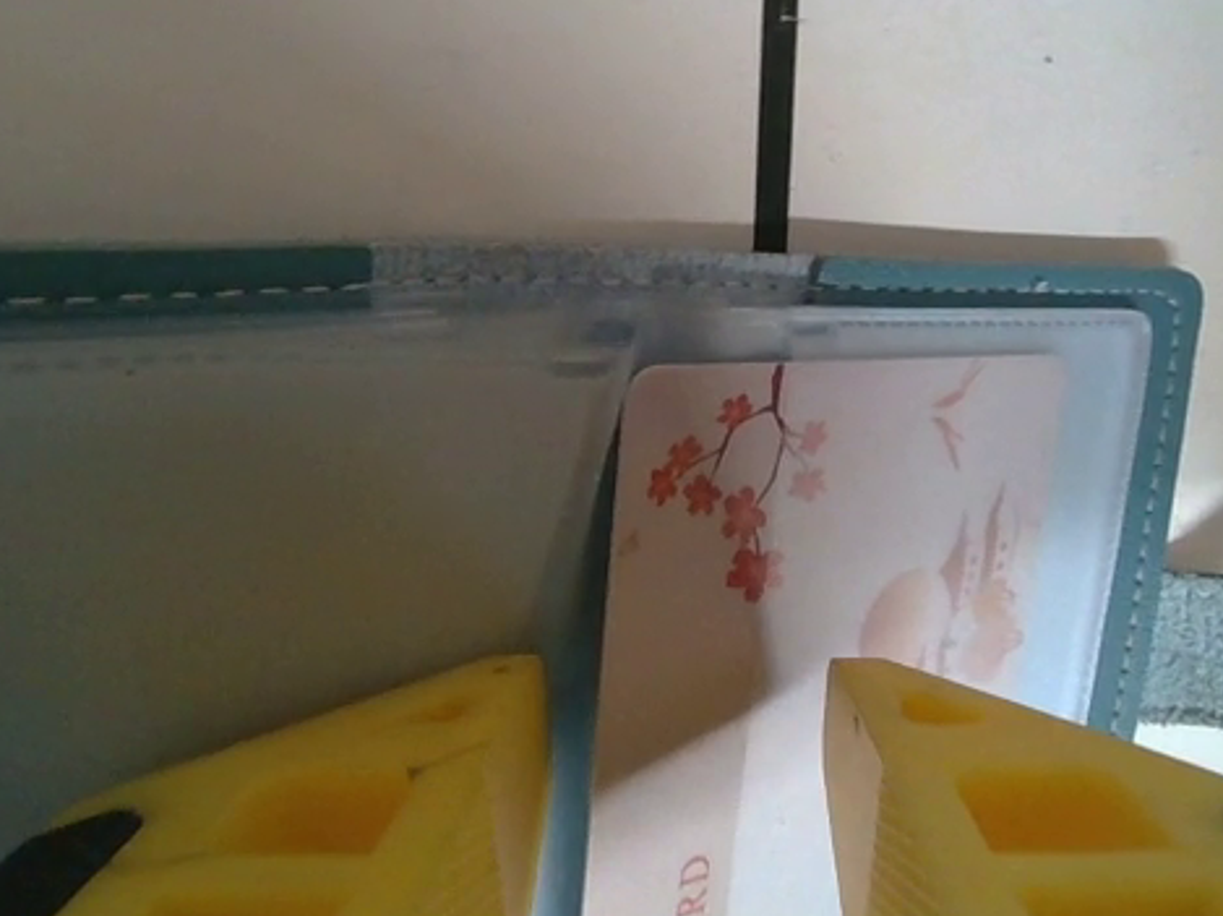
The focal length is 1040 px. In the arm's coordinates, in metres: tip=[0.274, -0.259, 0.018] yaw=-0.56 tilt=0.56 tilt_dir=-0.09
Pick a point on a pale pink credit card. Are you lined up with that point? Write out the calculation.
Pale pink credit card: at (882, 533)
Going straight down, the gripper lands at: (654, 676)
Error right in the picture ≈ 0.026 m
Error up in the picture ≈ 0.010 m
Picture right, in the arm's axes = (cos(yaw), sin(yaw)) = (cos(-0.56), sin(-0.56)) = (0.847, -0.531)
Picture up, in the arm's axes = (-sin(yaw), cos(yaw)) = (0.531, 0.847)
Move = error right × picture right + error up × picture up = 0.026 × (0.847, -0.531) + 0.010 × (0.531, 0.847) = (0.027, -0.005) m
Target = tip + move = (0.274, -0.259) + (0.027, -0.005) = (0.301, -0.264) m
Length of the move = √(0.027² + (-0.005)²) = 0.027 m
Lined up (within 0.02 m)? 0.027 ≥ 0.02, so no
